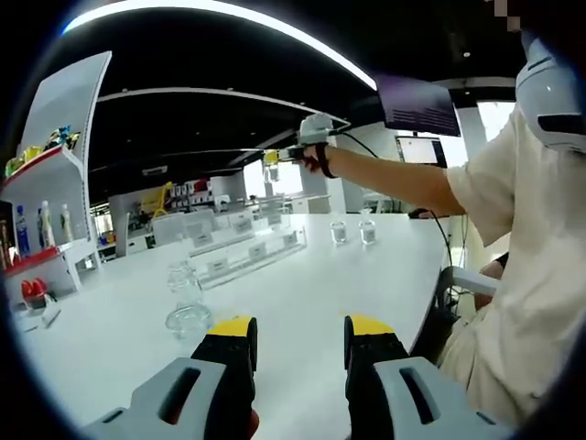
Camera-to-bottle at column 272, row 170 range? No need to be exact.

51 cm

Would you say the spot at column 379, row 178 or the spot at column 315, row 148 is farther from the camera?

the spot at column 315, row 148

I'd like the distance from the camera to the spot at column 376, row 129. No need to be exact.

451 cm

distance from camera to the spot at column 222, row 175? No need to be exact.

553 cm

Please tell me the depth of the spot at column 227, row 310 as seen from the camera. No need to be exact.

27 cm

